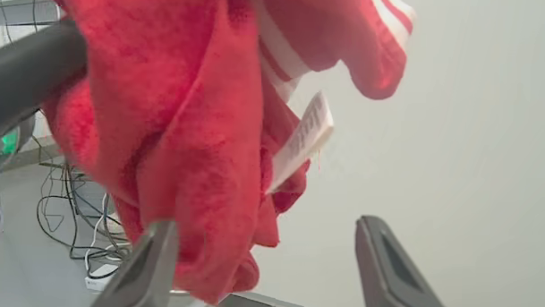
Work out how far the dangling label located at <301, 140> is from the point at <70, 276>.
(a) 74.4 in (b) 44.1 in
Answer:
(b) 44.1 in
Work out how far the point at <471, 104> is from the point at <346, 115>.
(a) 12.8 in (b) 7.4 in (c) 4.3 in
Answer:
(b) 7.4 in
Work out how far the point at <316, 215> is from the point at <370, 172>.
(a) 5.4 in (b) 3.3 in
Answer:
(a) 5.4 in
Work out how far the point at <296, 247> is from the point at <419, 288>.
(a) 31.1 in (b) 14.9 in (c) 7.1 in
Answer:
(a) 31.1 in
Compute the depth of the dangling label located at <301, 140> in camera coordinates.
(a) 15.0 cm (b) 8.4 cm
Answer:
(a) 15.0 cm
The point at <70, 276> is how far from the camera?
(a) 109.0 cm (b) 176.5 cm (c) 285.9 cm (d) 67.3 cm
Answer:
(a) 109.0 cm
